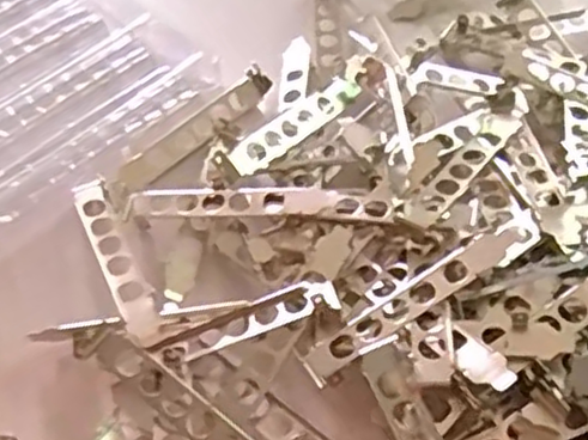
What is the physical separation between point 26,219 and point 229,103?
0.142 meters

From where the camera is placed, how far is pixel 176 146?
1.601 feet

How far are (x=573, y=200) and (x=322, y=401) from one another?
6.86 inches

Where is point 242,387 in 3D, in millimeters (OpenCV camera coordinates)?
(-25, 82, 393)

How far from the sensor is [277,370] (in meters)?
0.394

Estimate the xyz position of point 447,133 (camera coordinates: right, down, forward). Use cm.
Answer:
(8.9, -5.1, 47.5)

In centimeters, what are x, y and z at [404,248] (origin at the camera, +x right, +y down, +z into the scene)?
(5.8, 1.5, 43.0)

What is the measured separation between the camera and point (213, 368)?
406 mm

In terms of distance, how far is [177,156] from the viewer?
1.595 feet

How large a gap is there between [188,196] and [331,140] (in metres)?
0.092

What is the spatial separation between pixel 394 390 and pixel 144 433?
119 millimetres

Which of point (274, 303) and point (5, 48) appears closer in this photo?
point (274, 303)

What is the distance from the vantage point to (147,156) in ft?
1.583

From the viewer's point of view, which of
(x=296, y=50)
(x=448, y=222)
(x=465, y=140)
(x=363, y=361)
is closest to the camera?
(x=363, y=361)

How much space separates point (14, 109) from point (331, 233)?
0.739 ft

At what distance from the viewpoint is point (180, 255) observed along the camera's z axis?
443 mm

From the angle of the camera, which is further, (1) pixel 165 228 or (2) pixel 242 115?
(2) pixel 242 115

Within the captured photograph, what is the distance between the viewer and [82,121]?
20.11 inches

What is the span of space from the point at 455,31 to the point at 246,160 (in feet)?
0.613

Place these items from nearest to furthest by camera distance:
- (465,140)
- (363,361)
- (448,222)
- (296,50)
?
(363,361) → (448,222) → (465,140) → (296,50)

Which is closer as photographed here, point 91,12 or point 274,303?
point 274,303

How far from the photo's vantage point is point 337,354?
39.0 cm

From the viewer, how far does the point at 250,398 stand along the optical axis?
391 mm
